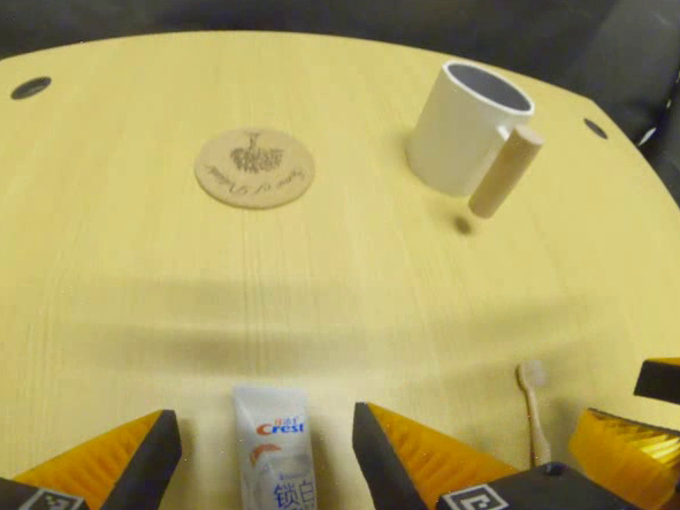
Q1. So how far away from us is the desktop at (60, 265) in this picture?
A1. 7.4 inches

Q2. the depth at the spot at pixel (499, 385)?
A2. 8.5 inches

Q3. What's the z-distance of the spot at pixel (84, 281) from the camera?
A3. 7.4 inches

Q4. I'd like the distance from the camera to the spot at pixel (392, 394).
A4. 7.9 inches

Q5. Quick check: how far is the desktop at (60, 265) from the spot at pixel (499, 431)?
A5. 12.4 inches

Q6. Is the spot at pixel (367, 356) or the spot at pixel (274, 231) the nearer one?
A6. The spot at pixel (367, 356)

